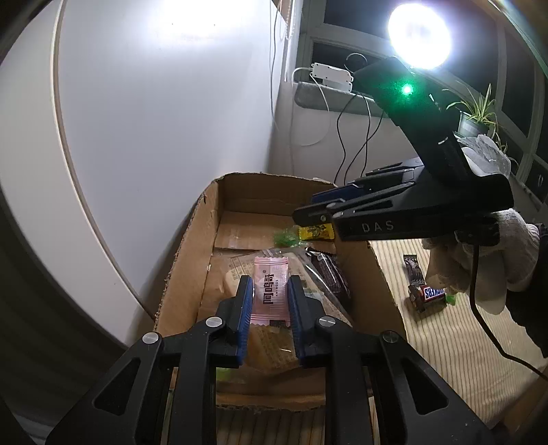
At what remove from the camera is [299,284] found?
10.9 centimetres

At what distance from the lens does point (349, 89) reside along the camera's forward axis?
56.1cm

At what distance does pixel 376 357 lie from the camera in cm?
6.0

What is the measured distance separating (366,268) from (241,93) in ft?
0.98

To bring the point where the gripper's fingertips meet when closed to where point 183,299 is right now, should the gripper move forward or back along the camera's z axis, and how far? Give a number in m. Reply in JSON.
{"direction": "forward", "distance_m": 0.025}

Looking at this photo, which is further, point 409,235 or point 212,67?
point 212,67

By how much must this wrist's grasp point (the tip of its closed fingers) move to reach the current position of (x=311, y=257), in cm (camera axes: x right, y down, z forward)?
(4.5, -0.1, 8.9)

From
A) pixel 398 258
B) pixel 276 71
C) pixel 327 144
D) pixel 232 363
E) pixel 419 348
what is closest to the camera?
pixel 232 363

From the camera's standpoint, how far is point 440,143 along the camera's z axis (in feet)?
0.25

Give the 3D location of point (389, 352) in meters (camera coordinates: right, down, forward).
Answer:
(0.042, 0.044, 0.055)

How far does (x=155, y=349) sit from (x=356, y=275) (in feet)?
0.65

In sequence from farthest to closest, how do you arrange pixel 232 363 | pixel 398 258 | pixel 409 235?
1. pixel 398 258
2. pixel 409 235
3. pixel 232 363

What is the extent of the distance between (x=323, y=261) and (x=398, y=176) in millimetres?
116

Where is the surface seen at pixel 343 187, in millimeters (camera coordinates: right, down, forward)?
(71, -37, 192)

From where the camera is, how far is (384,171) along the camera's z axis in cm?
17.3

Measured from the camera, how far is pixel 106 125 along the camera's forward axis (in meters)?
0.08

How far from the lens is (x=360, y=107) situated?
1.694 ft

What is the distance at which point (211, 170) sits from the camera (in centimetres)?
25.4

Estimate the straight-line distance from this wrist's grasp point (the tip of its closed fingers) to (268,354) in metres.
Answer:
0.06

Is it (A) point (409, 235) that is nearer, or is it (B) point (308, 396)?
(A) point (409, 235)

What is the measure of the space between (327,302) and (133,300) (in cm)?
15.9

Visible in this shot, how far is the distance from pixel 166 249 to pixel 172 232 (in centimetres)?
1.7

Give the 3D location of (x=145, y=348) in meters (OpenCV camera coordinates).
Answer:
(-0.044, 0.044, 0.056)

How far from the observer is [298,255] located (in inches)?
8.50

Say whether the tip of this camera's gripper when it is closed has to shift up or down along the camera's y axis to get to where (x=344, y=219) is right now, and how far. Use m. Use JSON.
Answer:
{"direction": "up", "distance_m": 0.038}

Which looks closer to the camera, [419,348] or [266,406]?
[266,406]

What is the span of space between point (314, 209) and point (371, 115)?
540 millimetres
